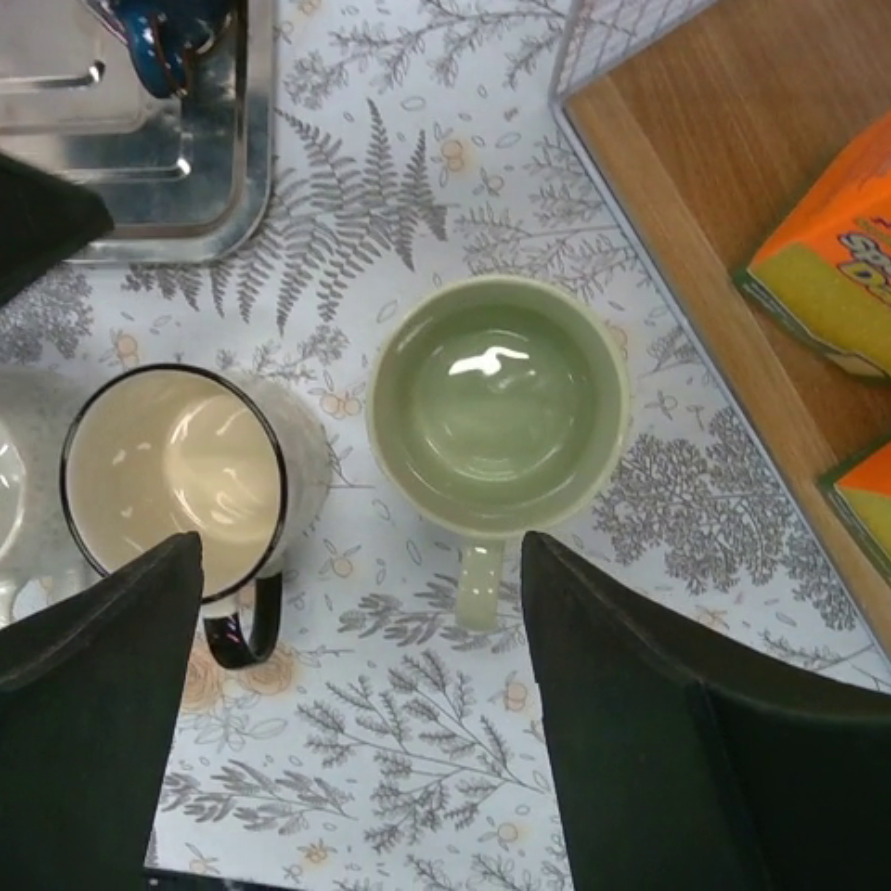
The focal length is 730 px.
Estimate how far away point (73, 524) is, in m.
0.27
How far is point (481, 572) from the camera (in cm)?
25.6
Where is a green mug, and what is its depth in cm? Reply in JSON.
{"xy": [500, 398], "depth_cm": 32.1}
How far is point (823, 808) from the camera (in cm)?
5.4
